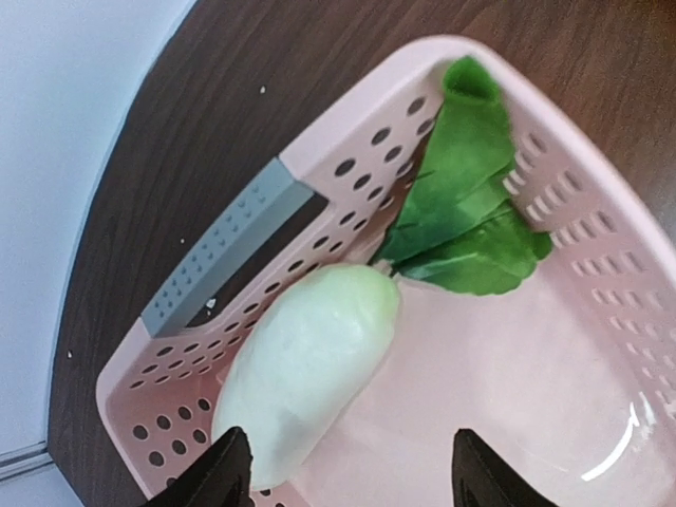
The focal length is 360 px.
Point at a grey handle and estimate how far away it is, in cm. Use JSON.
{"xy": [227, 254], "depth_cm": 10.4}
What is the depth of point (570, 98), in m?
0.144
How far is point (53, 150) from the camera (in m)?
0.223
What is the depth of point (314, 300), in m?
0.128
